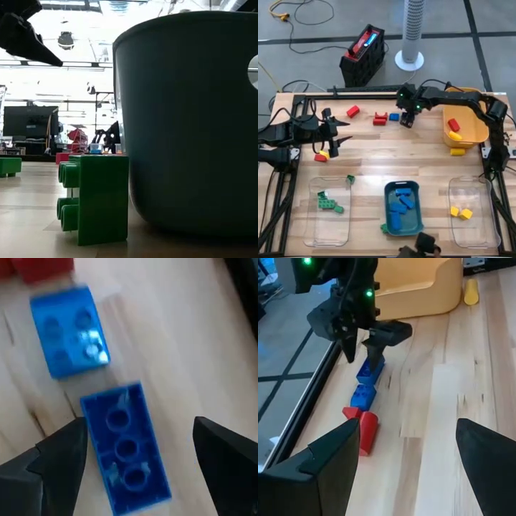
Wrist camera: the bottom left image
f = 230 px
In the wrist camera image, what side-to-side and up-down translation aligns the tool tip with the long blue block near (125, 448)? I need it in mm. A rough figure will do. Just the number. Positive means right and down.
[-7, +13]
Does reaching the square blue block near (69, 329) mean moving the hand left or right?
left
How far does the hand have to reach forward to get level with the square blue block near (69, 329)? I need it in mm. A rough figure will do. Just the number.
22
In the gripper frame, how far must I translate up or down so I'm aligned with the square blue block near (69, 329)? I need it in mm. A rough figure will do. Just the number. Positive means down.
-42
